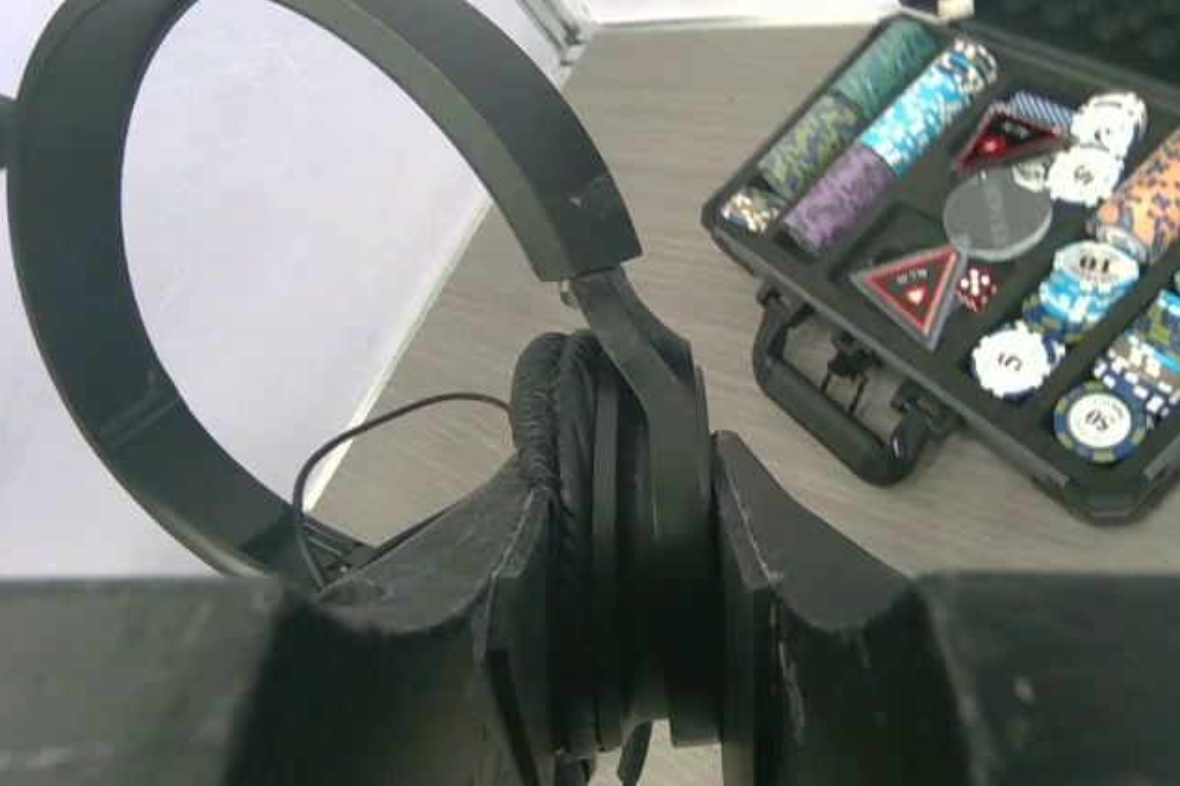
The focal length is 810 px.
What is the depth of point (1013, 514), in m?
0.43
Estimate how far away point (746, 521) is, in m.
0.10
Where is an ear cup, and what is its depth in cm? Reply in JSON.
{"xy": [557, 364], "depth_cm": 13.0}
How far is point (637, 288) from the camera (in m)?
0.64
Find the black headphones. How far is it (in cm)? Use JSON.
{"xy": [607, 386], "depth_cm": 12.4}
